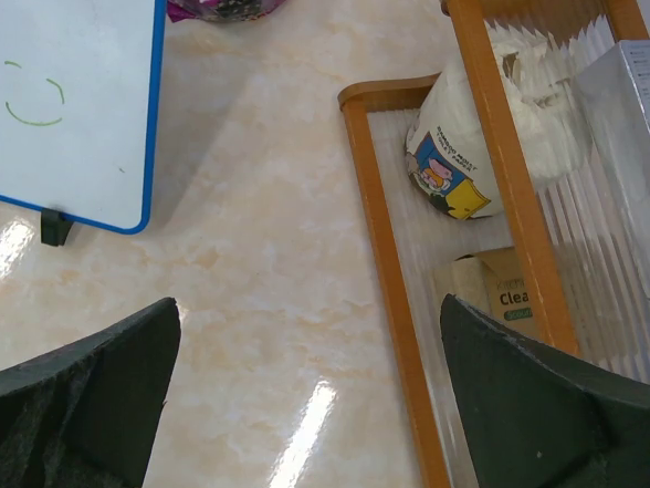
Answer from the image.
Prompt: How far is the surface at <19, 271> located from the surface at <11, 468> in centimetres?
Response: 34.0

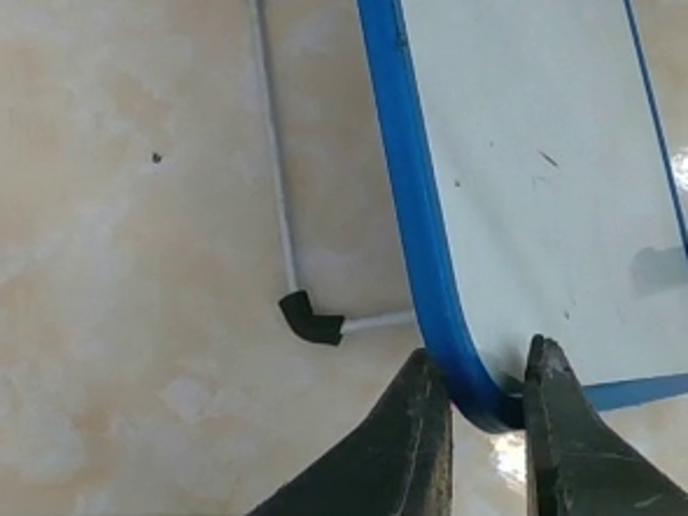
Prompt: How far is the surface at <623, 454> located from the surface at <395, 295> in centimetres?
Response: 24.4

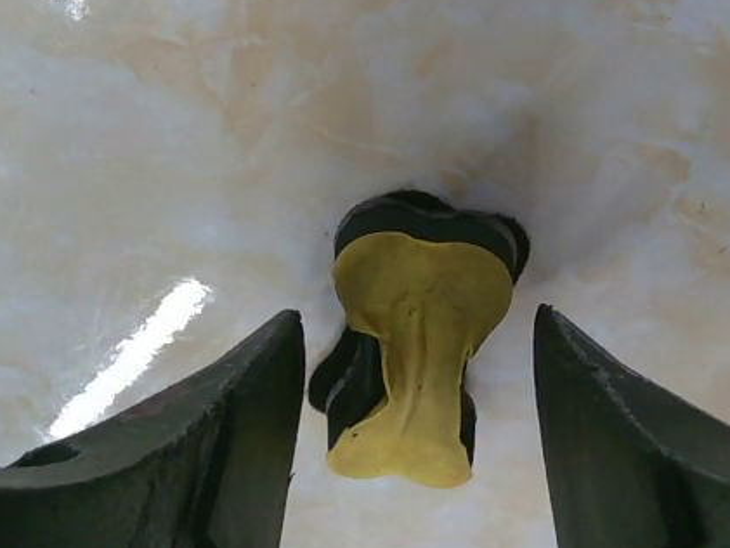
Prompt: How far is the surface at <85, 99> located from the surface at <247, 422> in centimetres?
Response: 7.1

